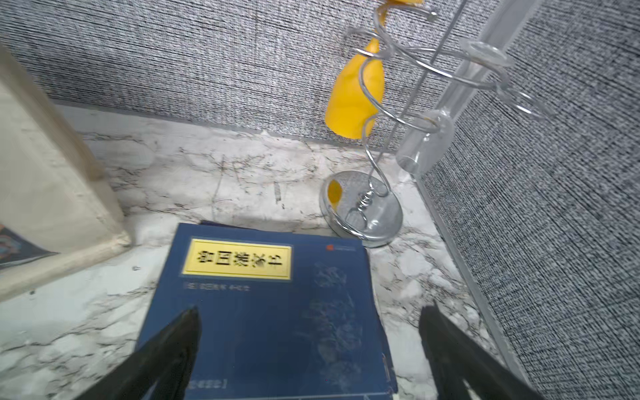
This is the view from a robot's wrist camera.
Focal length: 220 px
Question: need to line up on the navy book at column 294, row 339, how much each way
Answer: 0.017 m to the left and 0.106 m down.

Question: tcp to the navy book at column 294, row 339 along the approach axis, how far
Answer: 0.061 m.

